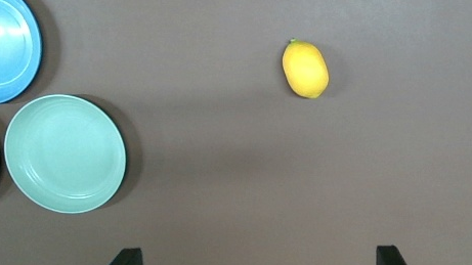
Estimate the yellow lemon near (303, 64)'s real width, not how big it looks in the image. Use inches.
The yellow lemon near (303, 64): about 2.3 inches.
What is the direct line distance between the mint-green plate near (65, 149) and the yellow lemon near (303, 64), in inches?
approx 16.5 inches
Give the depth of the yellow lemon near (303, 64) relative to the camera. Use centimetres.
56.1 centimetres or so.
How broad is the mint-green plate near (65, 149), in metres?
Approximately 0.197 metres.
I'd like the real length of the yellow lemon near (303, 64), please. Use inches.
It comes to about 3.5 inches.
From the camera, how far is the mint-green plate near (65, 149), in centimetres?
The mint-green plate near (65, 149) sits about 64.8 centimetres away.
